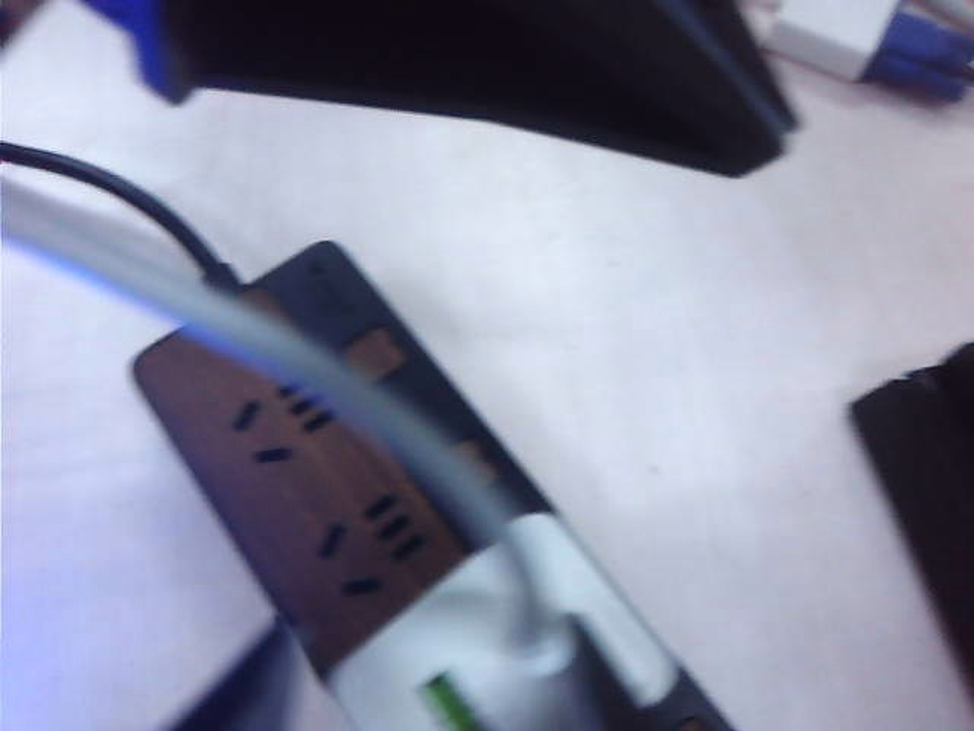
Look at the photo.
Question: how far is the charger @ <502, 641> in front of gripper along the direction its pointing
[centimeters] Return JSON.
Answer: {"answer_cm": 4.0}

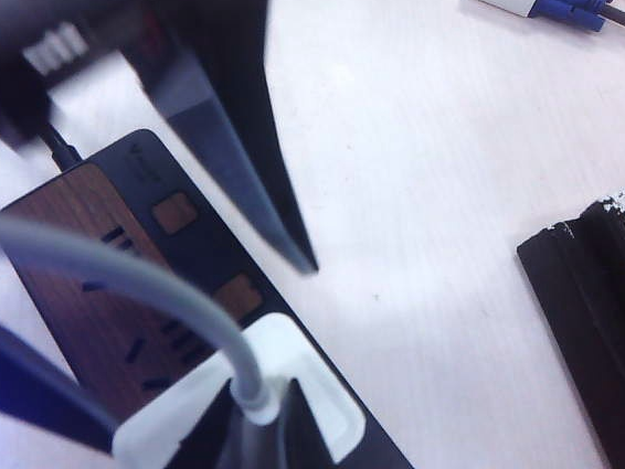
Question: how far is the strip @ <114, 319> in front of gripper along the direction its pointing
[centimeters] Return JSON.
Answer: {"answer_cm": 5.9}

